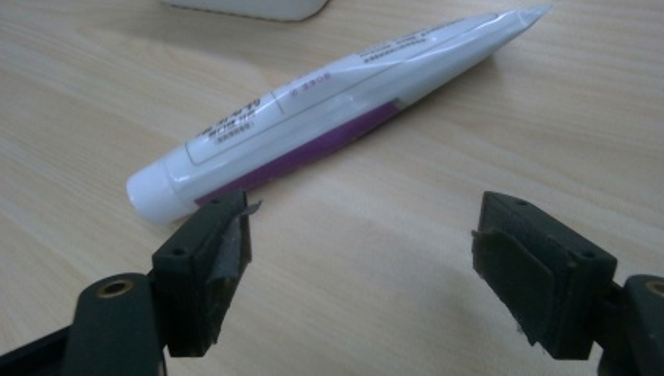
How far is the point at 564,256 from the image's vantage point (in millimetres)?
64

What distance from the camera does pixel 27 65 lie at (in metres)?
0.257

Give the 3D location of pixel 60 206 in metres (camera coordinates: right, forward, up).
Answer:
(-0.151, 0.188, -0.010)

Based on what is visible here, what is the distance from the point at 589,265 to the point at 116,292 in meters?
0.088

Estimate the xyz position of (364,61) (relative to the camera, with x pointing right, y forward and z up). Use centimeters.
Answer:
(1.5, 15.1, 5.6)

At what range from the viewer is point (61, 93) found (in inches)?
9.19

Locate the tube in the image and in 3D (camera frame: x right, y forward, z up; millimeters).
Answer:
[329,118], at (-1, 153, 31)

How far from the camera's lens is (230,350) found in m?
0.137

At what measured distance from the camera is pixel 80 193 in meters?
0.189

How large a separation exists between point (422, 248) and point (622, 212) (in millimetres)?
78

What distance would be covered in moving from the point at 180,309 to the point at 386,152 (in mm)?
119

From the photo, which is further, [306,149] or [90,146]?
[90,146]

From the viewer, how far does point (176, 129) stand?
0.197 metres

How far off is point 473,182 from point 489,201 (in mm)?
65

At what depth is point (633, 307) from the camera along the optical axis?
0.056 meters

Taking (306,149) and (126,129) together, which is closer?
(306,149)

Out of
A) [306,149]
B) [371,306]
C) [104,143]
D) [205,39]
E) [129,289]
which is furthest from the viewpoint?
[205,39]

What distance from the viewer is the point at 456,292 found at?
0.130m
